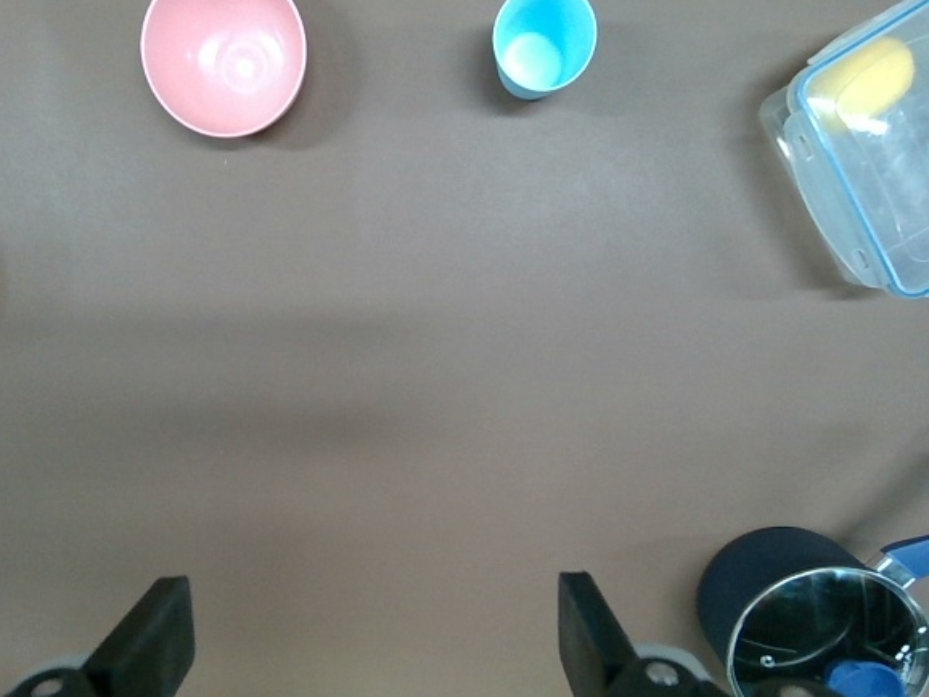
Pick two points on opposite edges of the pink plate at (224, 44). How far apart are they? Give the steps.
Real size ≈ 13.1 cm
Edges: (142, 52), (306, 52)
Size in pixels = 306 - 142 = 164 px
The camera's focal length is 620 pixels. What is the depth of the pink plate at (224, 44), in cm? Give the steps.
Distance from the camera = focal length · real size / size in pixels = 620 · 13.1 / 164 = 49.5 cm
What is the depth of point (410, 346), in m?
0.583
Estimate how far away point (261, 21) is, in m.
0.527
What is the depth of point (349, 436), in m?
0.603
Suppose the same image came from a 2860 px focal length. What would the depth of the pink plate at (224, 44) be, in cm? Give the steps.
Distance from the camera = focal length · real size / size in pixels = 2860 · 13.1 / 164 = 228.5 cm
